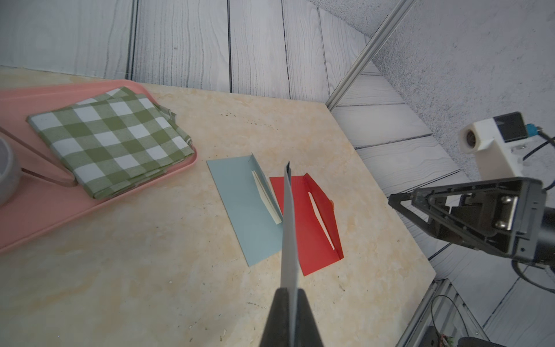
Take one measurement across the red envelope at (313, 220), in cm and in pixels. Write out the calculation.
Actual span ~ 21.4 cm
Endpoints: (304, 175), (323, 267)
Span in pixels = sqrt((323 - 304)**2 + (267 - 175)**2) = 94 px
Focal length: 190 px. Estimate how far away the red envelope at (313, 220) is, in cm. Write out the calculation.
Distance = focal length * actual span / span in pixels = 190 * 21.4 / 94 = 43.3 cm
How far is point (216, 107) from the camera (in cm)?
49.3
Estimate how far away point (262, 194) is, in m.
0.43
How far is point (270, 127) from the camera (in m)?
0.57
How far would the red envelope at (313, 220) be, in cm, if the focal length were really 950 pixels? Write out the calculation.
Distance = focal length * actual span / span in pixels = 950 * 21.4 / 94 = 216.3 cm
